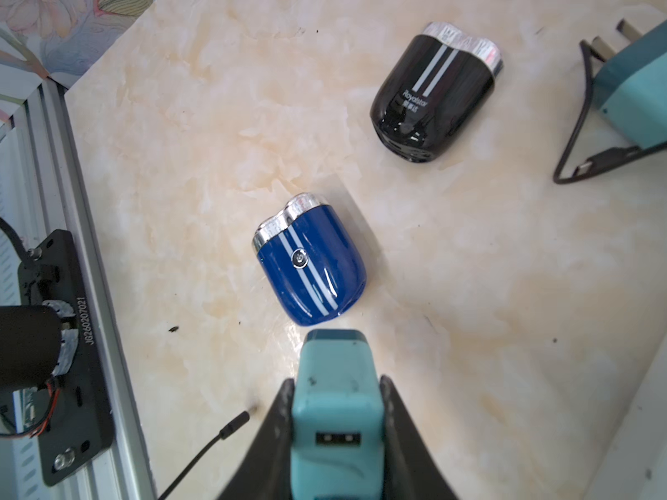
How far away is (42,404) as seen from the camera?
0.236m

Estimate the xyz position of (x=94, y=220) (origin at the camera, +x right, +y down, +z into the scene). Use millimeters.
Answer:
(-233, -27, 273)

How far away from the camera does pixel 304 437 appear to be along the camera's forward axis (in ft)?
0.249

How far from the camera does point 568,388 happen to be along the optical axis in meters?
0.138

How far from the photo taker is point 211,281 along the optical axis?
21.7cm

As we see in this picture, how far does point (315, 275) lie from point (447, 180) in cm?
9.7

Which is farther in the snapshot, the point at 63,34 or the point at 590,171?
the point at 63,34

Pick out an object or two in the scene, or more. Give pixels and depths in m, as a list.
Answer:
- blue shaver (310, 264): 0.158 m

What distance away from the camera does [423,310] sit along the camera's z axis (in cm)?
16.4

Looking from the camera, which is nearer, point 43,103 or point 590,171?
point 590,171

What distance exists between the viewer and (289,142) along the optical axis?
0.213 m

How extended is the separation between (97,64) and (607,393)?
51.5cm

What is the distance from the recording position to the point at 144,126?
0.272 m

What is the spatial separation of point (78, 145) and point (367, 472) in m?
0.400

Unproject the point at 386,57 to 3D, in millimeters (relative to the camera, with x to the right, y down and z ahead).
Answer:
(39, -130, 198)

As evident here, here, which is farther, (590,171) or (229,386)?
(229,386)

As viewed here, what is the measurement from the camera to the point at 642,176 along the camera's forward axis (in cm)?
14.1

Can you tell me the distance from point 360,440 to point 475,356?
0.103 m
